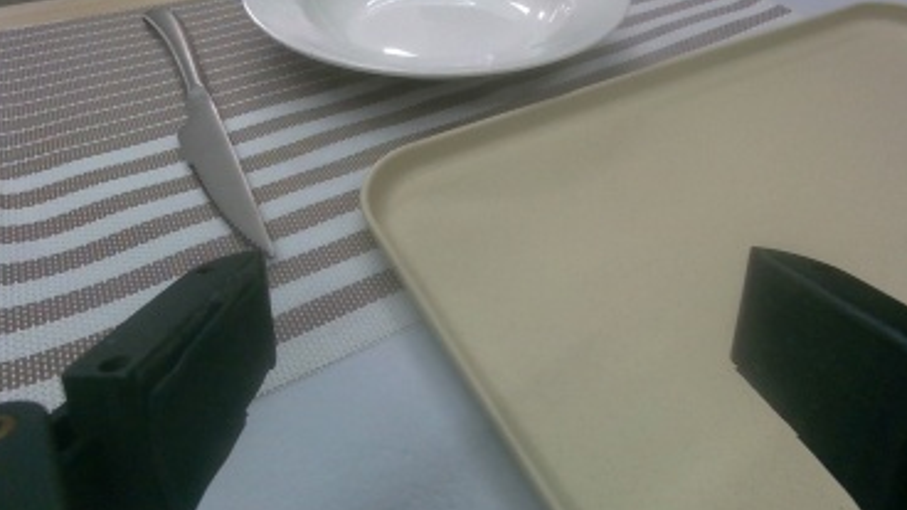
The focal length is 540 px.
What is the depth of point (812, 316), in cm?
7.6
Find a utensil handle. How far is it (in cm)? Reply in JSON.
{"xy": [158, 18], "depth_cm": 31.6}
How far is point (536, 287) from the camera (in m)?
0.192
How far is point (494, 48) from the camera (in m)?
0.297
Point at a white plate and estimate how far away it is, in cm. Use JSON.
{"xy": [410, 11], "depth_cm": 32.9}
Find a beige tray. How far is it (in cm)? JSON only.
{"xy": [568, 220], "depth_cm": 21.4}
